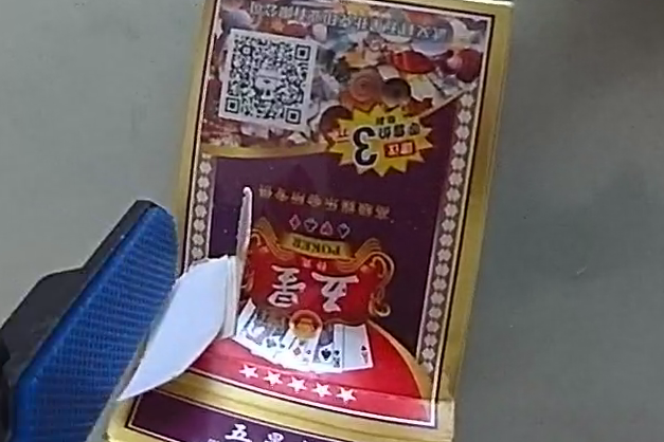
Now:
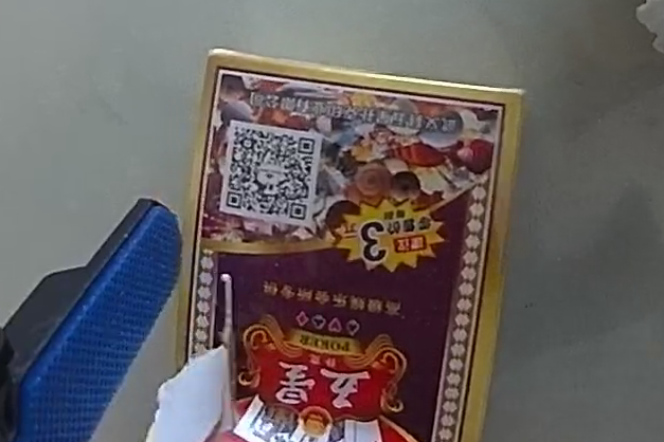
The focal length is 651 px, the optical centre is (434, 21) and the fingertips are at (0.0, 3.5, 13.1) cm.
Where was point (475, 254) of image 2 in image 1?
[463, 160]
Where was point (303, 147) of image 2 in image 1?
[299, 54]
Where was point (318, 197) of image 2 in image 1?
[312, 102]
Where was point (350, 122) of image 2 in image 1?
[344, 29]
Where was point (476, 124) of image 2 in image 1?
[465, 33]
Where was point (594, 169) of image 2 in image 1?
[586, 84]
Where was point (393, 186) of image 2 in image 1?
[385, 92]
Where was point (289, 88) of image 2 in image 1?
out of view
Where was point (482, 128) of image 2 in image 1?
[471, 38]
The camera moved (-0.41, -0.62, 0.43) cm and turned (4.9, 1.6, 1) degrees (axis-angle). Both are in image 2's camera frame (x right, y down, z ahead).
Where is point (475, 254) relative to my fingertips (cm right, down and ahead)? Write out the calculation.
In image 1: (463, 160)
Lens distortion: too large to triangulate
Depth ≈ 10.9 cm
Right of the camera ≈ 0.7 cm
Down from the camera ≈ 4.1 cm
Offset = (right, down, depth) - fingertips = (0.7, 4.1, 10.9) - (0.0, 3.5, 13.1) = (0.7, 0.6, -2.2) cm
Between the fingers? yes
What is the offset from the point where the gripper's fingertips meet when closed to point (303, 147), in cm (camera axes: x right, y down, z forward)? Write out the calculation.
In image 1: (299, 54)
Lens distortion: too large to triangulate
Depth ≈ 11.2 cm
Right of the camera = (x - centre x) * depth / focal length = (303 - 434) * 11.2 / 651 = -2.3 cm
Down from the camera = (y - centre y) * depth / focal length = (147 - 21) * 11.2 / 651 = 2.2 cm
Offset = (right, down, depth) - fingertips = (-2.3, 2.2, 11.2) - (0.0, 3.5, 13.1) = (-2.3, -1.3, -1.9) cm
Between the fingers? maybe
